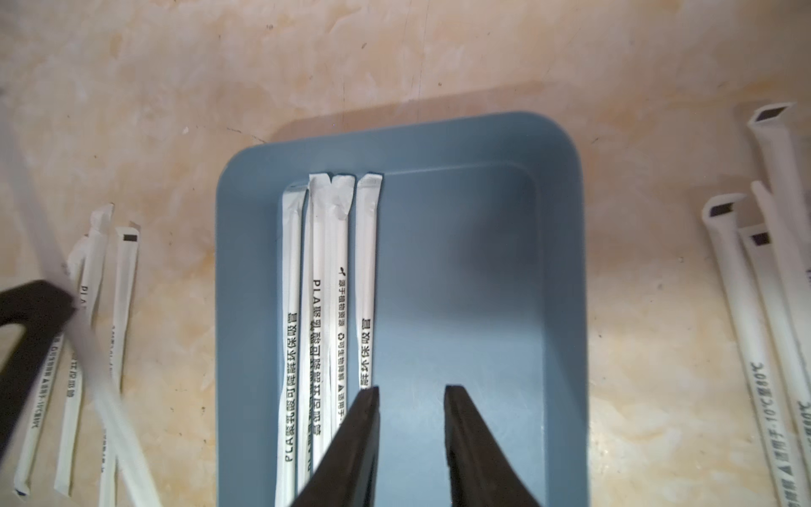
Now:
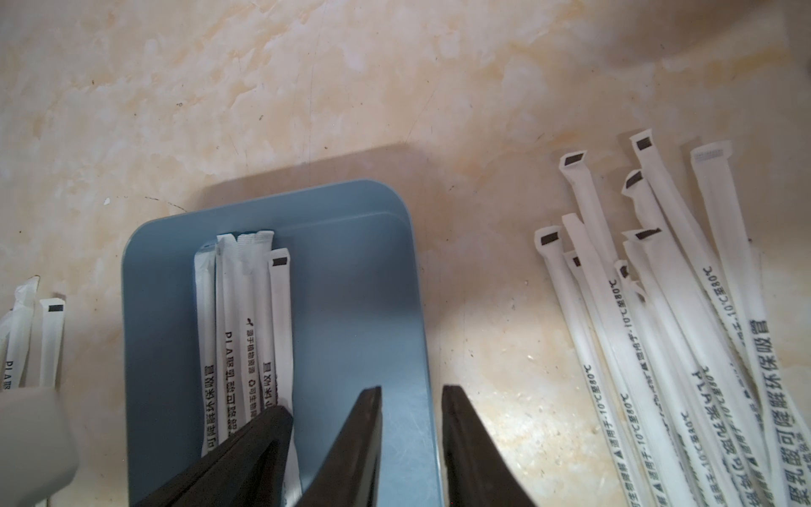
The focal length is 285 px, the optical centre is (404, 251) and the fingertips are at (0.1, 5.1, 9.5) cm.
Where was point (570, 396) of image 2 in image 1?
[721, 395]
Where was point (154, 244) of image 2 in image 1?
[246, 176]
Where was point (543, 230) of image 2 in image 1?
[719, 199]
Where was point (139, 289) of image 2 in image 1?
[229, 223]
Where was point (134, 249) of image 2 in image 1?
[227, 179]
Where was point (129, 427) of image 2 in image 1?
[216, 365]
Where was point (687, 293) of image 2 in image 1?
out of view
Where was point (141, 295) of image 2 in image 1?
[230, 229]
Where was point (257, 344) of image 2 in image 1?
[350, 296]
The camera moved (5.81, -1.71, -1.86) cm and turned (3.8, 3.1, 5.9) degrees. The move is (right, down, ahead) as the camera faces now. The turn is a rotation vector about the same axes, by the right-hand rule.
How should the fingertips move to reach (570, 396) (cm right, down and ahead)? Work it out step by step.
Same point in image 1: (721, 395)
Lens distortion: small
With the camera's turn undone = (721, 395) rotated by (-3.8, -3.1, -5.9) degrees = (711, 378)
Shift in x = 711 - 570 = 141 px
Pixels from centre = 711 - 404 = 307 px
Depth = (focal length * move right - pixels from centre * move ahead) / shift = (285 * 5.81 - 307 * (-1.86)) / 141 = (1655.85 - (-571.02)) / 141 = 2226.87 / 141 = 15.8 cm
Right of the camera ≈ 9.2 cm
Down from the camera ≈ 7.5 cm
Offset = (right, down, depth) - fingertips = (9.2, 7.5, 15.8) - (0.1, 5.1, 9.5) = (9.1, 2.4, 6.3) cm
Would closing now pinch that exact spot? no
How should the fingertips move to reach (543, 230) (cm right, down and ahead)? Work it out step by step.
Same point in image 1: (719, 199)
Lens distortion: small
With the camera's turn undone = (719, 199) rotated by (-3.8, -3.1, -5.9) degrees = (678, 191)
Shift in x = 678 - 543 = 135 px
Pixels from centre = 678 - 404 = 274 px
Depth = (focal length * move right - pixels from centre * move ahead) / shift = (285 * 5.81 - 274 * (-1.86)) / 135 = (1655.85 - (-509.64)) / 135 = 2165.49 / 135 = 16.0 cm
Right of the camera = (x - centre x) * depth / focal length = (543 - 404) * 16.0 / 285 = 7.8 cm
Down from the camera = (y - centre y) * depth / focal length = (230 - 251) * 16.0 / 285 = -1.2 cm
Offset = (right, down, depth) - fingertips = (7.8, -1.2, 16.0) - (0.1, 5.1, 9.5) = (7.7, -6.3, 6.5) cm
Would closing now pinch that exact spot? no
